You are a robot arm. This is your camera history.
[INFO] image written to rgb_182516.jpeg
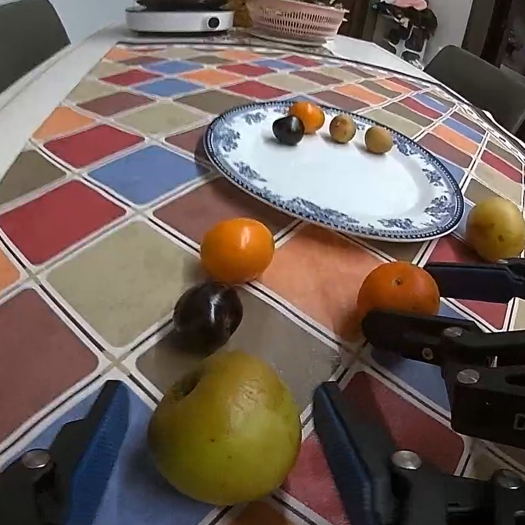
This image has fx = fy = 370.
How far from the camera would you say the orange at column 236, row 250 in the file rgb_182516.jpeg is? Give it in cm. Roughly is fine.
The orange at column 236, row 250 in the file rgb_182516.jpeg is at a depth of 17 cm.
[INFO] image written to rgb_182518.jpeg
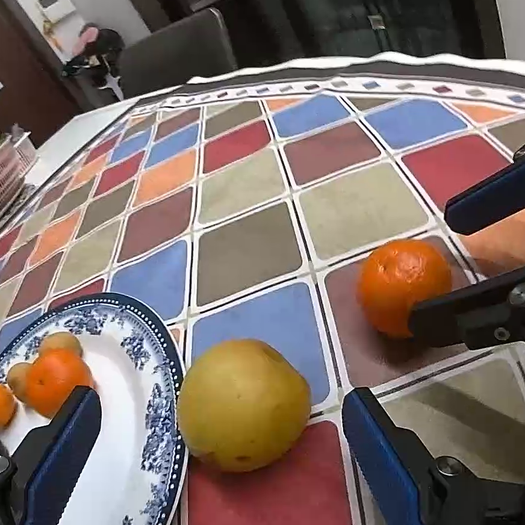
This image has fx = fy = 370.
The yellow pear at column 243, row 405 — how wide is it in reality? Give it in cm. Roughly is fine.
The yellow pear at column 243, row 405 is roughly 5 cm across.
